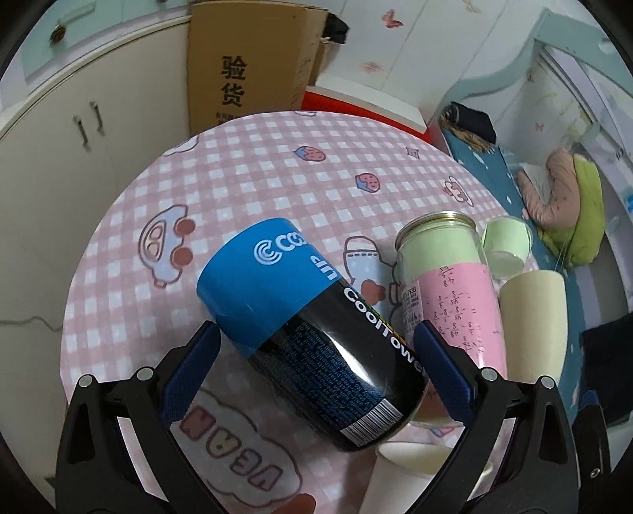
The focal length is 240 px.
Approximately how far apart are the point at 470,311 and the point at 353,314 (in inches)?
2.78

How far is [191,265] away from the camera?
0.153 meters

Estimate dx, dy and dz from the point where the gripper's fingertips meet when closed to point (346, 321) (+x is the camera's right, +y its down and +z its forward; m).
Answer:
(0.012, -0.008, -0.037)

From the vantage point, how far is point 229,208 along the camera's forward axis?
183mm

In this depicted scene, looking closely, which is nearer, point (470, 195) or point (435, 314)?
point (435, 314)

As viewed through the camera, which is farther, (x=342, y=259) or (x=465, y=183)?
(x=465, y=183)

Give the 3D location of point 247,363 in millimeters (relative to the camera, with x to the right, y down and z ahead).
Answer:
(-42, 66, 132)

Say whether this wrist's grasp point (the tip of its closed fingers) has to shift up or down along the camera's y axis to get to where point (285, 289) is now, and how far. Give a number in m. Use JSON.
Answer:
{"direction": "up", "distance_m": 0.021}

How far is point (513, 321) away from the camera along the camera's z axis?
15.6 cm

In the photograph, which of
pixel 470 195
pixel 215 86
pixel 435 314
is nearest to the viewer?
pixel 435 314

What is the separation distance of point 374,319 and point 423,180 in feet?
0.769

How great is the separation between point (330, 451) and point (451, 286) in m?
0.125

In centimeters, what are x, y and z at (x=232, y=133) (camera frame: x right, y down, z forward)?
(-9.3, -13.3, 23.1)

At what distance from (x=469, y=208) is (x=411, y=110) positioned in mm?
1278

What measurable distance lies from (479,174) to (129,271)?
1.292 metres

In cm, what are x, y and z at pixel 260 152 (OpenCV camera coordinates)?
(-5.7, -10.2, 22.4)

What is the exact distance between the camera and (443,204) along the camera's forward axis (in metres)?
0.257

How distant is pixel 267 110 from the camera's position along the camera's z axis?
805 mm

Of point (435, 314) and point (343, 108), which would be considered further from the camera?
point (343, 108)

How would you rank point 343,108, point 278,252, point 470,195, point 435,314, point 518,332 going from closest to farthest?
point 278,252
point 435,314
point 518,332
point 470,195
point 343,108

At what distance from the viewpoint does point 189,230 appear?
0.541ft

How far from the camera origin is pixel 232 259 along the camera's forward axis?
0.099 metres

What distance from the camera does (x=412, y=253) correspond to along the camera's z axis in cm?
15.3

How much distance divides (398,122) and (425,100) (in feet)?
1.314

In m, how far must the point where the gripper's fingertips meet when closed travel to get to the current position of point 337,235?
0.084

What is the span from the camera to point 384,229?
211 mm

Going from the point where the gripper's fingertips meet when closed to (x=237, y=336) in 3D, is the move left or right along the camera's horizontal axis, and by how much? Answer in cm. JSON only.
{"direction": "left", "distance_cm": 3.5}
